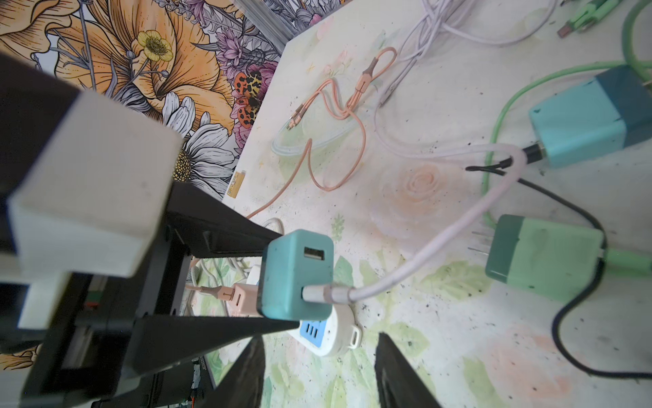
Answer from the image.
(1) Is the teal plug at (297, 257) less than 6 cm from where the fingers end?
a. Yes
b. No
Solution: a.
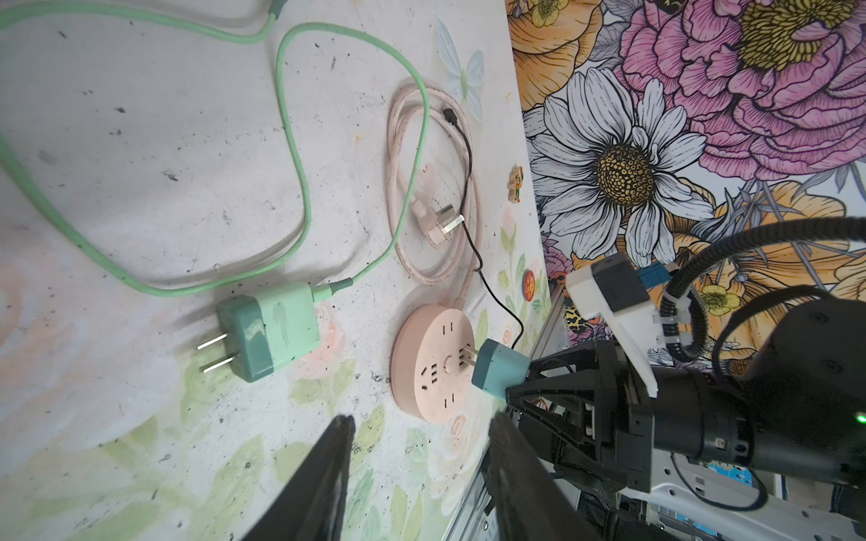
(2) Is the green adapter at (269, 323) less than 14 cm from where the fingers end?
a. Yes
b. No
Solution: a.
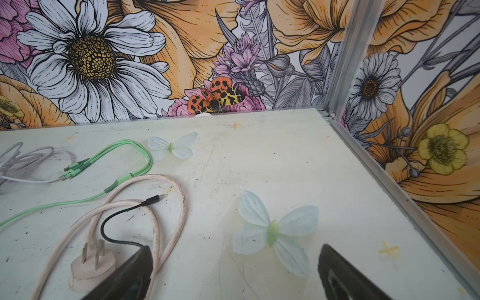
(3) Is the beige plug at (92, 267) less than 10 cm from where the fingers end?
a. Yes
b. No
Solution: b.
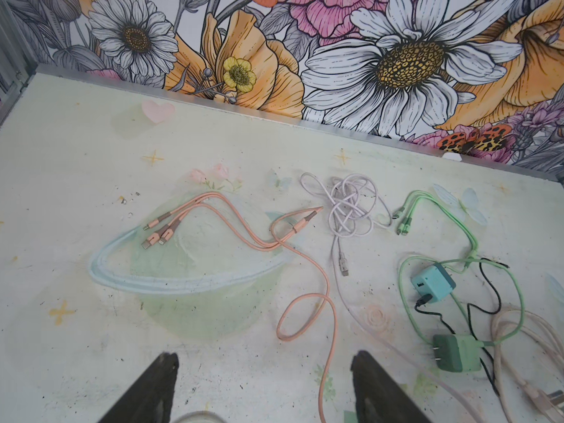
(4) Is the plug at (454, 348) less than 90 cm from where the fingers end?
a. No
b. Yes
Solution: b.
